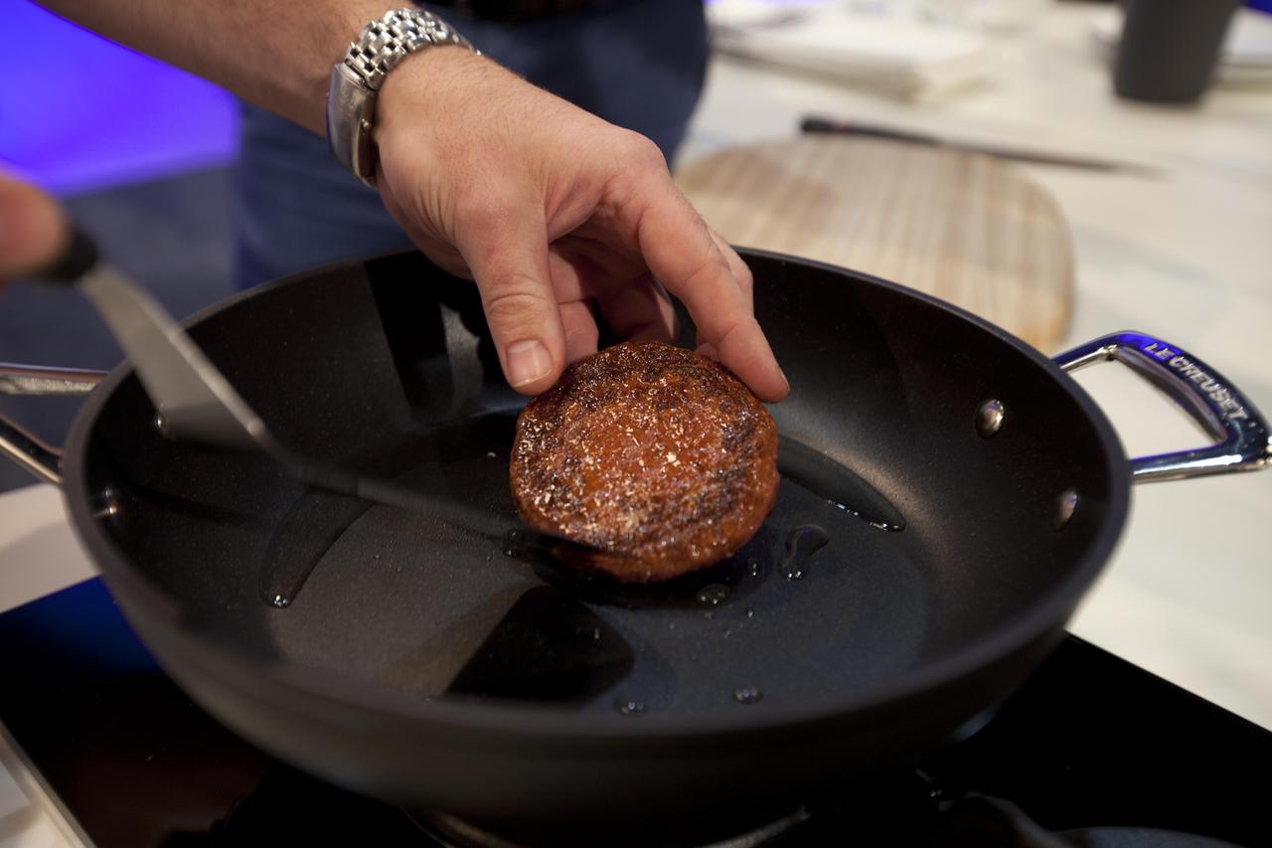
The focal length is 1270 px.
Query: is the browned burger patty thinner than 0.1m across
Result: yes
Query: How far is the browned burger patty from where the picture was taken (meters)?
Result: Maybe 0.362m.
